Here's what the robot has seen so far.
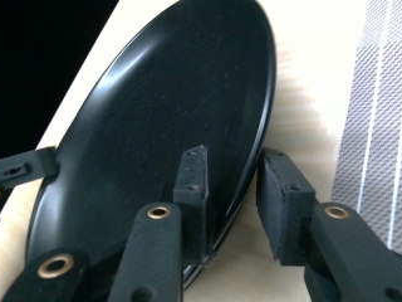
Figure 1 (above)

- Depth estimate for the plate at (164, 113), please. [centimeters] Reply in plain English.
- 20.0 cm.
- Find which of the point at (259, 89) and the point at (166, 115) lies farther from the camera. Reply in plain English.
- The point at (166, 115) is further.
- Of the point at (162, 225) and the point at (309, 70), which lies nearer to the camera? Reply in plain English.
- The point at (162, 225) is closer to the camera.
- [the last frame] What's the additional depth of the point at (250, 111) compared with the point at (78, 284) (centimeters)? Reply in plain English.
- Approximately 5.7 cm.
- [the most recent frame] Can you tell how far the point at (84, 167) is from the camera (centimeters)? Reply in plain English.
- Its depth is about 23.0 cm.
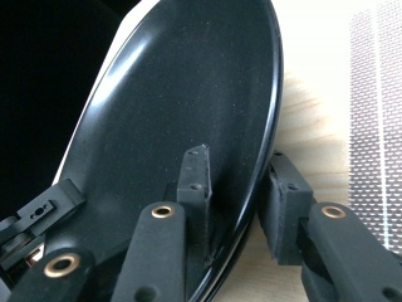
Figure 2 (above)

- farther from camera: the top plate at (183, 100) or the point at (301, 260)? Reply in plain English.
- I'd go with the top plate at (183, 100).
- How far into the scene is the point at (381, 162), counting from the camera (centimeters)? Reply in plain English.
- I'd say 11.0 cm.
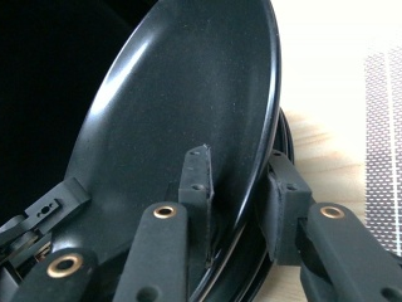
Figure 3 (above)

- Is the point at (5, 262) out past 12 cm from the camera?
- yes
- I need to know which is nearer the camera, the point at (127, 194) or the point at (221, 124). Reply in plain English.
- The nearer one is the point at (221, 124).
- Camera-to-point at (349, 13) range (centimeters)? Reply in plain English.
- Somewhere near 19.1 cm.
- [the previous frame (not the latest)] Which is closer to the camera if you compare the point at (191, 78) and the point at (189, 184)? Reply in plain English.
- The point at (189, 184) is the nearer one.
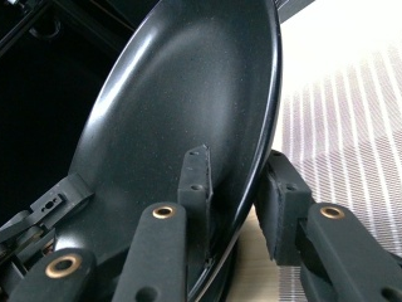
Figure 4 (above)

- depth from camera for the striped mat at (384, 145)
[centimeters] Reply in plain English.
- Somewhere near 21.4 cm.
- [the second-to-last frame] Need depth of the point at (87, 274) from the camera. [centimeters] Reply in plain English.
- About 5.4 cm.
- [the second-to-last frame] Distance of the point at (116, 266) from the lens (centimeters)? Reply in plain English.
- The camera is 6.5 cm from the point at (116, 266).
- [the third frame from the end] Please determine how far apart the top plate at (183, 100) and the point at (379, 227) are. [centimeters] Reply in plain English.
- I get 13.1 cm.
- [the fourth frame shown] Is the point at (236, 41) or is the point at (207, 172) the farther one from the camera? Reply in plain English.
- I'd go with the point at (236, 41).
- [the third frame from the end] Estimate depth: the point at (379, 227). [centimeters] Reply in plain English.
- Estimated at 10.1 cm.
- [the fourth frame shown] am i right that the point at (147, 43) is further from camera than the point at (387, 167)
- yes
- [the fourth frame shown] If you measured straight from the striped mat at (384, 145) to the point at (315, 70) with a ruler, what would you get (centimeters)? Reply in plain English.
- approx 14.2 cm
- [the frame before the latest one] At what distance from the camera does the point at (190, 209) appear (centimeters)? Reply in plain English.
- It's roughly 7.4 cm from the lens.
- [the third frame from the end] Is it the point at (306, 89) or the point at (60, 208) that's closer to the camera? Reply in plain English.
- The point at (306, 89), by the look of it.
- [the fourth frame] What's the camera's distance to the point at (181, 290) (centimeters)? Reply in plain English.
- The depth is 4.9 cm.
